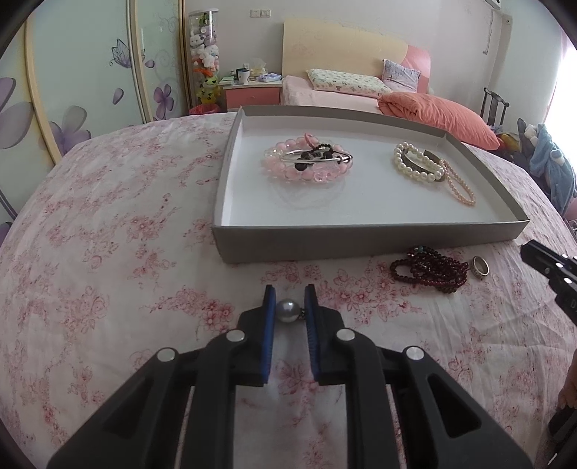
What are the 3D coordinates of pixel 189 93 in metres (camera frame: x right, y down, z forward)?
(-0.935, -1.325, 1.699)

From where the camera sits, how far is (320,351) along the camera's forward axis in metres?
0.07

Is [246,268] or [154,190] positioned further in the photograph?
[154,190]

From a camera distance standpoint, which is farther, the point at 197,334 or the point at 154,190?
the point at 154,190

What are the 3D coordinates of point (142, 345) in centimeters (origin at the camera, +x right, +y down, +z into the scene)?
(-8.6, 6.5, 10.2)

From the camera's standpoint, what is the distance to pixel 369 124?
27.6 centimetres

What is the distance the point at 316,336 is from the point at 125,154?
32.7cm

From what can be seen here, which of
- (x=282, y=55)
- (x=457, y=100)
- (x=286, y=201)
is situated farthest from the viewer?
(x=457, y=100)

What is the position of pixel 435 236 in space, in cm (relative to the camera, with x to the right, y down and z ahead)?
(10.6, 0.1, 14.0)

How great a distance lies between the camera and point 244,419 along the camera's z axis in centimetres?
8.4

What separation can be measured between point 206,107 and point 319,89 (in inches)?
37.13

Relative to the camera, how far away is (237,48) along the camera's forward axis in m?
1.48

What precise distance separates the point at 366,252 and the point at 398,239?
24mm

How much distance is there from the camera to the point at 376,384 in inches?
1.95

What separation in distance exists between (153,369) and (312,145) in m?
0.23

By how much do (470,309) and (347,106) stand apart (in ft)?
4.68

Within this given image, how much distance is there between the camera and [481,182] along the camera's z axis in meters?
0.23

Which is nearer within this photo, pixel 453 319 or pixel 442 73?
pixel 453 319

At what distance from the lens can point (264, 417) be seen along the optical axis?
8.6 cm

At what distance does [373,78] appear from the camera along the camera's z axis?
62.62 inches

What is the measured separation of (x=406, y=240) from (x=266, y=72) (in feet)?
6.71

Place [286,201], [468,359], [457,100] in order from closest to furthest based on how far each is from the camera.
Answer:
[468,359]
[286,201]
[457,100]

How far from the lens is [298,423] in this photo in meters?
0.08
